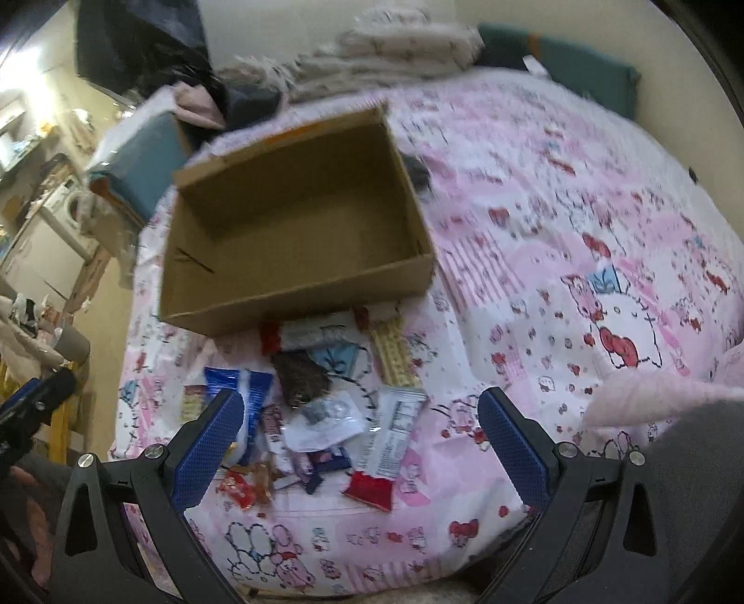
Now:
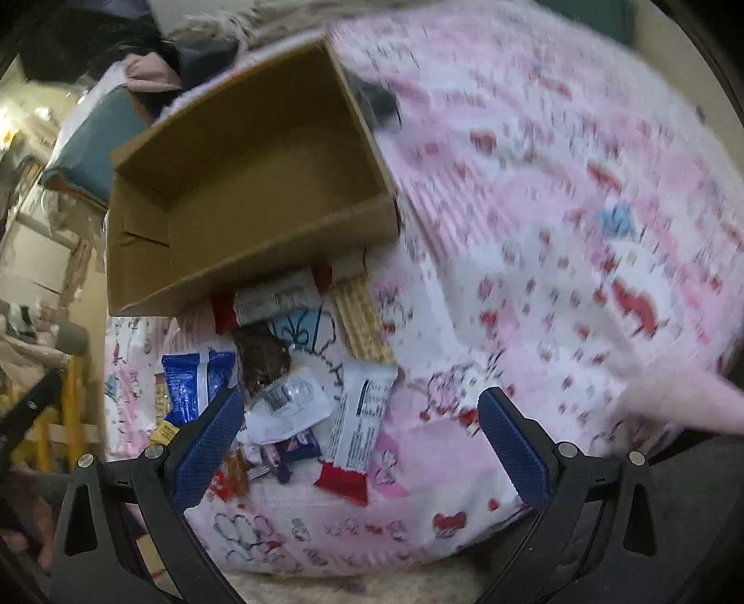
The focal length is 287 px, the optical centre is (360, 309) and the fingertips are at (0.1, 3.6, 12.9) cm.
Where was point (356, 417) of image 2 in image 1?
[388, 431]
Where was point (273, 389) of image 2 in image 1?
[312, 405]
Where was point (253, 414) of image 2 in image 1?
[290, 427]
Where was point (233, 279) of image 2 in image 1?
[278, 310]
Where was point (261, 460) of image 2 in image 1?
[292, 469]
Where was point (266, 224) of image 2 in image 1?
[313, 267]
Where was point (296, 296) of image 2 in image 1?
[338, 331]
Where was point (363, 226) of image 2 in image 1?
[402, 278]
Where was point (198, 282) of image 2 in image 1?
[246, 307]
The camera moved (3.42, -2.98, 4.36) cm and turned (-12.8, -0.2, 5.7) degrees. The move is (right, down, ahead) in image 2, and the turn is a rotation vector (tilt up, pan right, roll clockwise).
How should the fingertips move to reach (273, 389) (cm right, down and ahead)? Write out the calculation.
In image 1: (312, 405)
Lens distortion: too large to triangulate
Depth ≈ 21.5 cm
Right of the camera ≈ -6.9 cm
Down from the camera ≈ 6.4 cm
Offset = (right, down, depth) − fingertips = (-6.9, 6.4, 21.5) − (0.1, 3.6, 12.9) = (-7.0, 2.8, 8.6) cm
Between the fingers? no
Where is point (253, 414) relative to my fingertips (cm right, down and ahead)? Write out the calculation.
In image 1: (290, 427)
Lens distortion: too large to triangulate
Depth ≈ 21.4 cm
Right of the camera ≈ -8.8 cm
Down from the camera ≈ 8.7 cm
Offset = (right, down, depth) − fingertips = (-8.8, 8.7, 21.4) − (0.1, 3.6, 12.9) = (-8.9, 5.1, 8.5) cm
Between the fingers? no
